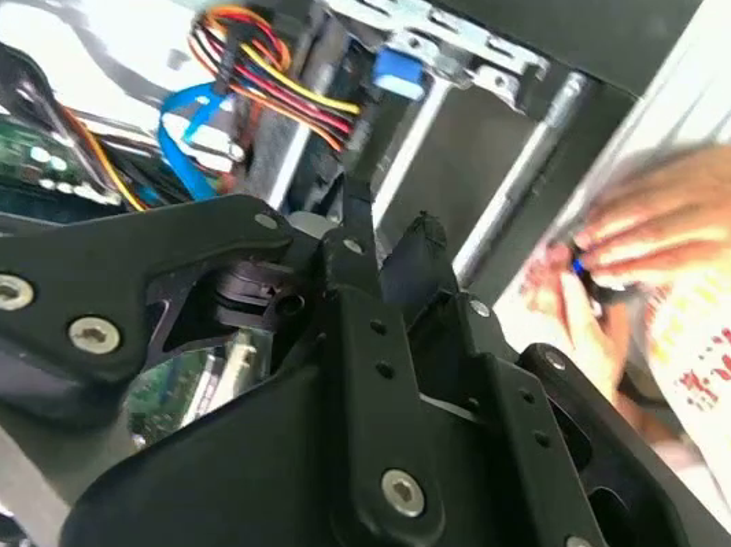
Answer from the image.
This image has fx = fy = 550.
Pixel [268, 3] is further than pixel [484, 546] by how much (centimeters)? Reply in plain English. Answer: Along the optical axis, pixel [268, 3] lies beyond pixel [484, 546] by 22.8 cm.
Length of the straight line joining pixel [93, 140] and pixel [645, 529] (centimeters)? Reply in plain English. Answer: The vector from pixel [93, 140] to pixel [645, 529] has a length of 26.4 cm.
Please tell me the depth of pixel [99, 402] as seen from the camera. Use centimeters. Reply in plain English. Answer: Pixel [99, 402] has a depth from the camera of 6.5 cm.
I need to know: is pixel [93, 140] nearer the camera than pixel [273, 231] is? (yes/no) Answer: No.
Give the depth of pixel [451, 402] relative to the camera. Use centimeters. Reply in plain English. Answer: The estimated depth of pixel [451, 402] from the camera is 10.3 cm.
